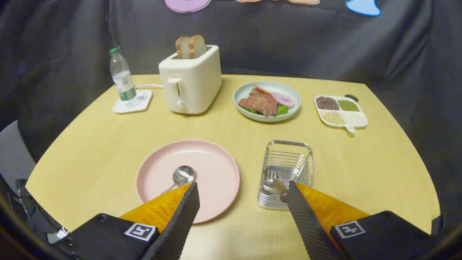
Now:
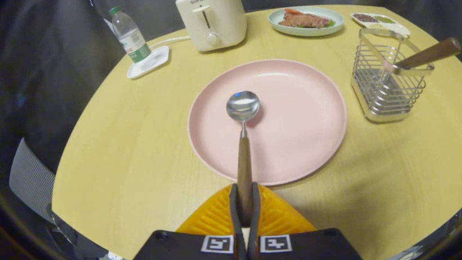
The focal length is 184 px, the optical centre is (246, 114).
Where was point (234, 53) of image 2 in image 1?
[194, 121]
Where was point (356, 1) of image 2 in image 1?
[337, 75]
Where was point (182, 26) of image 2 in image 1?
hidden
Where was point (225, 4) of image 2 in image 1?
[195, 79]
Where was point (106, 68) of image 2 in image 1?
[99, 88]
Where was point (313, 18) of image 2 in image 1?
[267, 104]
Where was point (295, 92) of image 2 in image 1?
[214, 171]
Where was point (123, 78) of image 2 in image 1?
[109, 109]
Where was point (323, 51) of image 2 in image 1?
[262, 137]
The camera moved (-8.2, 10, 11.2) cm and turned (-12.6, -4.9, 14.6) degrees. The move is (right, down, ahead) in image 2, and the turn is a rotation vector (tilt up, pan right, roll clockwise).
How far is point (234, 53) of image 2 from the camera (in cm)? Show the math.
Match in image 1: (194, 121)
Lens distortion: too large to triangulate
Depth ~ 40.1 cm
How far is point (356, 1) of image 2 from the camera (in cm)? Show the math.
Match in image 1: (337, 75)
Lens distortion: too large to triangulate
Depth ~ 53.5 cm
